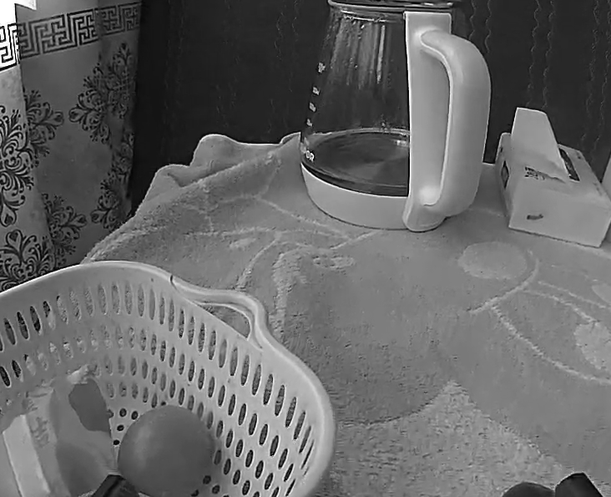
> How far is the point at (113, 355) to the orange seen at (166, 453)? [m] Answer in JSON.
{"result_m": 0.069}
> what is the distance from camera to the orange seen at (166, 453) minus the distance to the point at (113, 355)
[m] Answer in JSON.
{"result_m": -0.050}
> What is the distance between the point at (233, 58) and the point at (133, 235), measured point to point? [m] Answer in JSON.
{"result_m": 0.566}
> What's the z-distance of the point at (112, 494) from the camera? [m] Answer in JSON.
{"result_m": 0.094}
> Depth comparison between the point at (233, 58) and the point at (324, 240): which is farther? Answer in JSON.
{"result": "point at (233, 58)"}
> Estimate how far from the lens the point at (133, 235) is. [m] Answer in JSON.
{"result_m": 0.356}
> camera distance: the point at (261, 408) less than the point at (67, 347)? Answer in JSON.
{"result": true}
